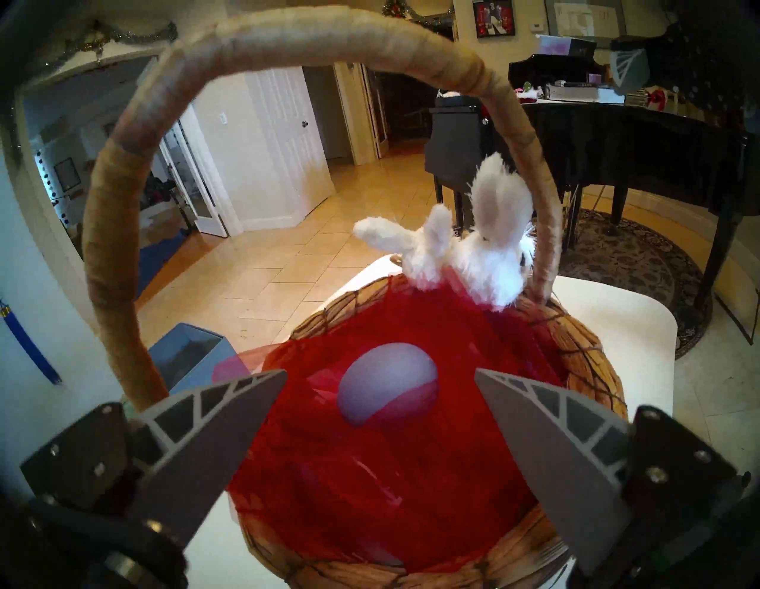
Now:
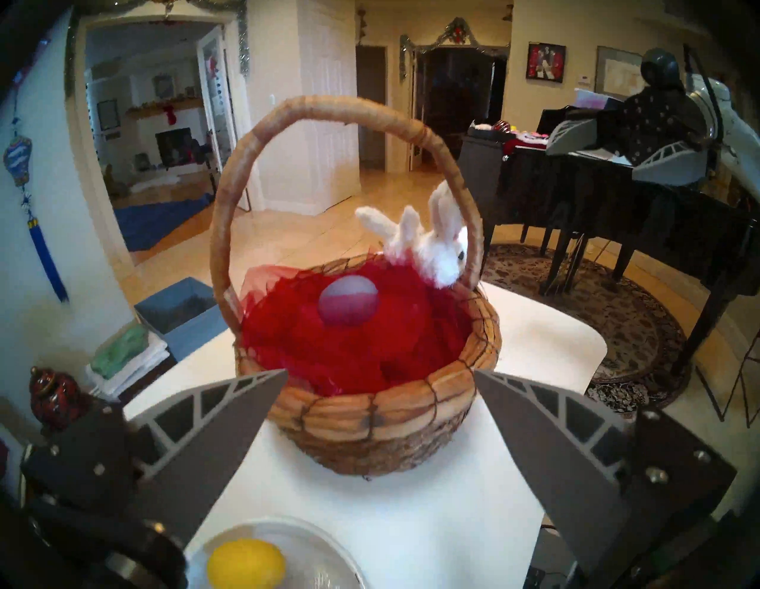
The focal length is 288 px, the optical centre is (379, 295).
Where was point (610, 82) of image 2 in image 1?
[561, 26]
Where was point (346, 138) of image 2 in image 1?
[308, 139]
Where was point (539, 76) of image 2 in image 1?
[491, 33]
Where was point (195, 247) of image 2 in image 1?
[181, 287]
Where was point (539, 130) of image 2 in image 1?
[510, 85]
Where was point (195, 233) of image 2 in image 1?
[178, 272]
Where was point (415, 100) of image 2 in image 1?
[368, 87]
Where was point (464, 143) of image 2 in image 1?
[434, 115]
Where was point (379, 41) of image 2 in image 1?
hidden
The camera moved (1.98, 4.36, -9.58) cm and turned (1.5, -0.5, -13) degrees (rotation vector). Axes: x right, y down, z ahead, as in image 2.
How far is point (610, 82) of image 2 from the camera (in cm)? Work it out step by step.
Same point in image 1: (561, 26)
Lens distortion: too large to triangulate
Estimated depth ≈ 193.6 cm
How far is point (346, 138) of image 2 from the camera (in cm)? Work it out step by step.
Same point in image 1: (308, 139)
Lens distortion: small
Without the rotation = (308, 139) rotated by (-1.5, 0.5, 13) degrees = (347, 137)
Parallax in x = 347 − 346 = 1 px, too small to triangulate
Estimated depth ≈ 332.3 cm
